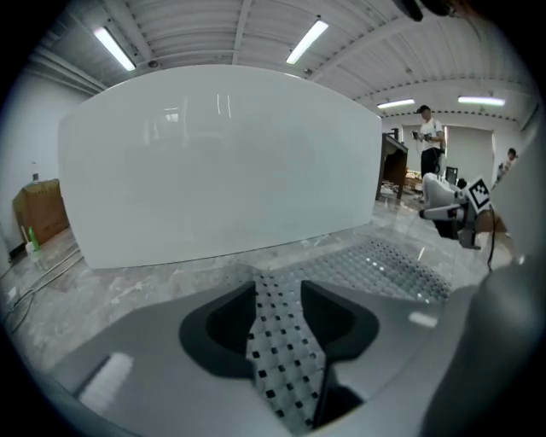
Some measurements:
1. Report the depth value at the spot seen at column 222, row 162. (in metres)
0.294 m
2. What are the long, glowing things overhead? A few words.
Ceiling light fixtures
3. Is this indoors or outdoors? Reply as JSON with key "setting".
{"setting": "indoors"}
4. Check whether pixel column 177, row 185 lies at a greater depth than pixel column 213, row 265.
No
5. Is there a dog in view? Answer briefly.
No, no dog
